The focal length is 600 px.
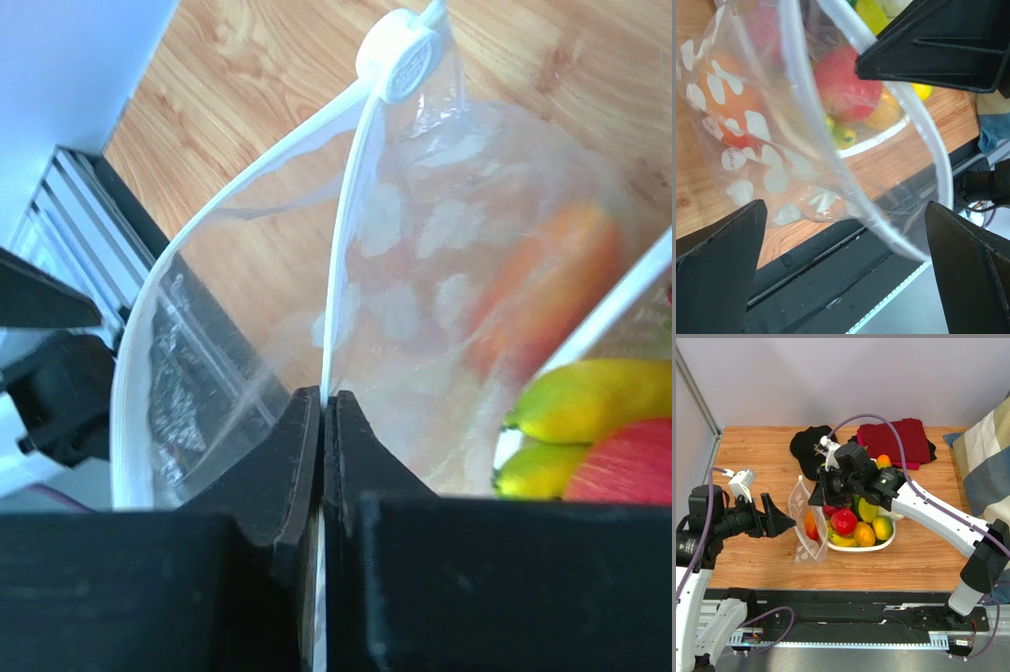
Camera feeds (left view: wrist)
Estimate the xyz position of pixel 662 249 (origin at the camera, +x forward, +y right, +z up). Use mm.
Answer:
(245, 132, 35)

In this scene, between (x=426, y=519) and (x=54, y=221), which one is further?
(x=54, y=221)

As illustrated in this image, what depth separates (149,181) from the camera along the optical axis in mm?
548

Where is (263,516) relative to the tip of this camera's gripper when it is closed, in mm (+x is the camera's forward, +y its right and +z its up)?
(-75, -5, -6)

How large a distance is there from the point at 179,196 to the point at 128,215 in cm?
9.4

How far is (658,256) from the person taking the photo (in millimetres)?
246

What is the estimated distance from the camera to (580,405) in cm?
24.1

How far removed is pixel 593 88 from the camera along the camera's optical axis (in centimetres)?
33.9

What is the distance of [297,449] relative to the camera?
10.3 cm

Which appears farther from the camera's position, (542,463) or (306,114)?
(306,114)

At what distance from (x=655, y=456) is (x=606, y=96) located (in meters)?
0.226

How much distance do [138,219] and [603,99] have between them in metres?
0.419

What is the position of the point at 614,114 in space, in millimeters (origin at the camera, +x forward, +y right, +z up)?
(333, 153, 122)

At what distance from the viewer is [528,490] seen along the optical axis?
23.4cm

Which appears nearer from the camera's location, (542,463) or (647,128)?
(542,463)

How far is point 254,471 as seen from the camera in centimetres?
9.2

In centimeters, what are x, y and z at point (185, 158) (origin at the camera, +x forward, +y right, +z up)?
(52.2, -13.2, 15.5)

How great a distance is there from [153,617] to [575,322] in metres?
0.273

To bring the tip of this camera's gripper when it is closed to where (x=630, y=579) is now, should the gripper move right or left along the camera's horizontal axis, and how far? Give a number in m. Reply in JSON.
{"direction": "right", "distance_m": 0.020}

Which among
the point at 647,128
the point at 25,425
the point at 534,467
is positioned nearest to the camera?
the point at 534,467

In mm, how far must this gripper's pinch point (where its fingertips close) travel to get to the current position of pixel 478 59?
308

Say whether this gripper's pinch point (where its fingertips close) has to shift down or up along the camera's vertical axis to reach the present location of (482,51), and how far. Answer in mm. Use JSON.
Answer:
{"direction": "up", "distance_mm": 193}

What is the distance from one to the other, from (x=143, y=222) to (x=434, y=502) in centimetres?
58.6

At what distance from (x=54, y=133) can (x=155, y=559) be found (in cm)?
67.9

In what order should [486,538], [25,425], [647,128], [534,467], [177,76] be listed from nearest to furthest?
[486,538] → [534,467] → [647,128] → [25,425] → [177,76]

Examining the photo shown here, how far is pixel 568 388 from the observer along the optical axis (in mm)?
243

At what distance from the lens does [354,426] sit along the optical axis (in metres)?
0.116
